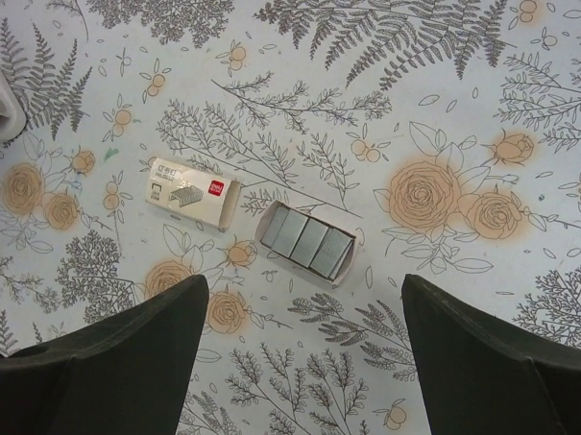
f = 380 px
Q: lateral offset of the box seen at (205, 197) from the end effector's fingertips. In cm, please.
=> 6.0 cm to the left
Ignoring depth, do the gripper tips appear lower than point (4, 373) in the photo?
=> no
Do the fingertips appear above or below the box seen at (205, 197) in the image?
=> below
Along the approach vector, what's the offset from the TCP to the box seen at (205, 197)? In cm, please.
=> 8.2 cm
